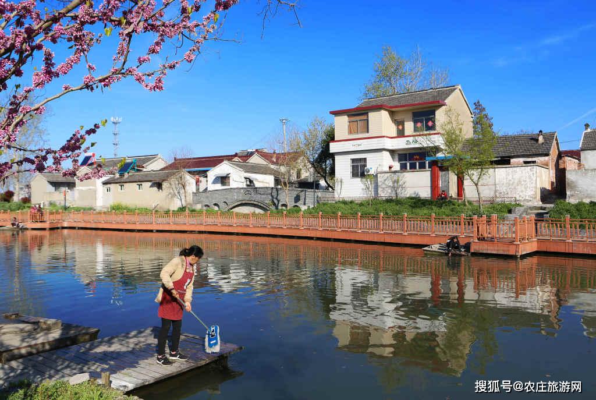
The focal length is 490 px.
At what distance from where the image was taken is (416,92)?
133 feet

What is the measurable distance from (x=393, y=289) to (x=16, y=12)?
12174 millimetres

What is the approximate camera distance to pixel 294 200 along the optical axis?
44.2 metres

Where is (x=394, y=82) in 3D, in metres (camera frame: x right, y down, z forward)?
(10.53, -12.78, 52.97)

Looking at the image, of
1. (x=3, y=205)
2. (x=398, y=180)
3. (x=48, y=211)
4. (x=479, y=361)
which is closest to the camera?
(x=479, y=361)

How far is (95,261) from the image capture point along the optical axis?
74.4 ft

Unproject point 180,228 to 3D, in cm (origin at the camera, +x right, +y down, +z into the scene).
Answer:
(-954, 232, 3966)

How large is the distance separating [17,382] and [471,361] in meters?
6.91

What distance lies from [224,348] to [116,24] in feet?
17.4

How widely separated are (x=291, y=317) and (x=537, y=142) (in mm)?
29504

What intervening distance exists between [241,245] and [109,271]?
410 inches

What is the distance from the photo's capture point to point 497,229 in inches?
893

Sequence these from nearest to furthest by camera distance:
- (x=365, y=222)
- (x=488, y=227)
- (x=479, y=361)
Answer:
(x=479, y=361), (x=488, y=227), (x=365, y=222)

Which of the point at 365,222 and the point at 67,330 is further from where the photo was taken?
the point at 365,222

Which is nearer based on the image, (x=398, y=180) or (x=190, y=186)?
(x=398, y=180)

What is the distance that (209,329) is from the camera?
8.16 metres

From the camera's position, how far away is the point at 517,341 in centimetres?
938

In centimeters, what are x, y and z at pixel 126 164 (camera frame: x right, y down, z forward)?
(-2025, -418, 5738)

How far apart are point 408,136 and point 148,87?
111 feet

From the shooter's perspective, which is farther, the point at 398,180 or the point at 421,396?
the point at 398,180

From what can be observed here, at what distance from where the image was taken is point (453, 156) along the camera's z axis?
3022 centimetres

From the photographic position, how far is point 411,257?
22156 mm

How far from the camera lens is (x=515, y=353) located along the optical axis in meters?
8.70
